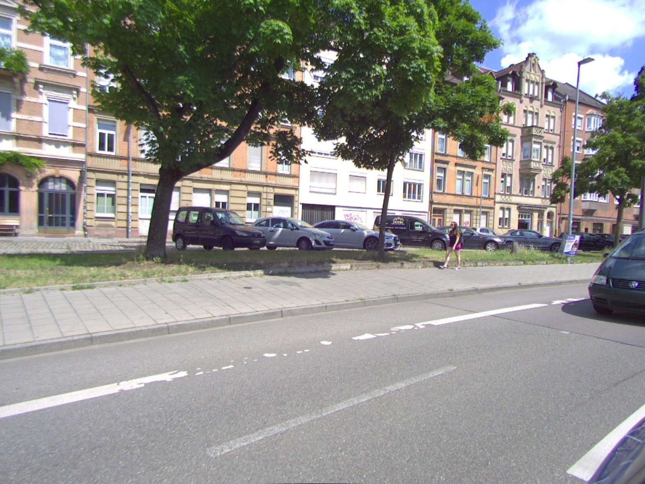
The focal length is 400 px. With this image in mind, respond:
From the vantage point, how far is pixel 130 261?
962 centimetres

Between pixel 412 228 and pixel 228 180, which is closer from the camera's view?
pixel 412 228

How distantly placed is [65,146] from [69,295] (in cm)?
1939

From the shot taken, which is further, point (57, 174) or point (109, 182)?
point (109, 182)

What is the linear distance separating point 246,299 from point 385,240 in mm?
10683

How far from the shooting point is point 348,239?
18.1 metres

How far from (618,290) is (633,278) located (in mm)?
294

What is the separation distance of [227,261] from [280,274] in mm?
1704

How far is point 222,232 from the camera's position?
14877 millimetres

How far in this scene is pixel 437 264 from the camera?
14124 millimetres

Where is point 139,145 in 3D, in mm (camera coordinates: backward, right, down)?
(-9253, -4278, -2169)

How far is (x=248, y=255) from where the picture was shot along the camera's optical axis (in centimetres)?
1294

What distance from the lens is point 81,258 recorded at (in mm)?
10206

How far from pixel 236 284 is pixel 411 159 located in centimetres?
3044

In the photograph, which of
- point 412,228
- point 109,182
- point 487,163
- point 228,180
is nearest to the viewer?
point 412,228

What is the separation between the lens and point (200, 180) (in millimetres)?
26239

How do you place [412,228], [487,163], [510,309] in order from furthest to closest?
[487,163]
[412,228]
[510,309]

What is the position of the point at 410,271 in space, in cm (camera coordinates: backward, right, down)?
(-1245, 274, 88)

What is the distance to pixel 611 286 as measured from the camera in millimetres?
7535

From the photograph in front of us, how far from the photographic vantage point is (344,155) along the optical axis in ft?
49.0

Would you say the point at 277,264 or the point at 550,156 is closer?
the point at 277,264

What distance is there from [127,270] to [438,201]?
32810mm

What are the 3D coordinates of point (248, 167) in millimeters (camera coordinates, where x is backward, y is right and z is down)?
(-28013, -5226, -5049)
